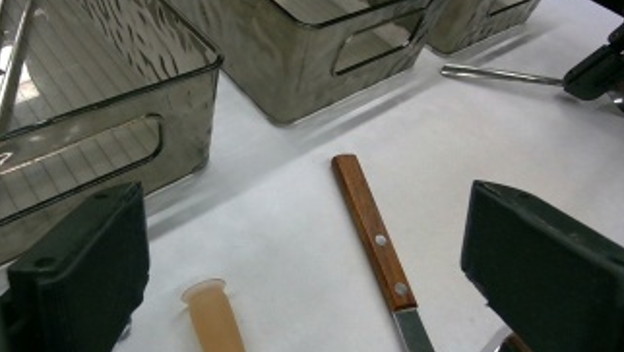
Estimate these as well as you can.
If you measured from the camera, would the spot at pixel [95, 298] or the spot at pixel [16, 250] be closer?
spot at pixel [95, 298]

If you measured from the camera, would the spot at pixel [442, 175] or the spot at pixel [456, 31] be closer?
spot at pixel [442, 175]

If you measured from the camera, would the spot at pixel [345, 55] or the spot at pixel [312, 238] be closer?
spot at pixel [312, 238]

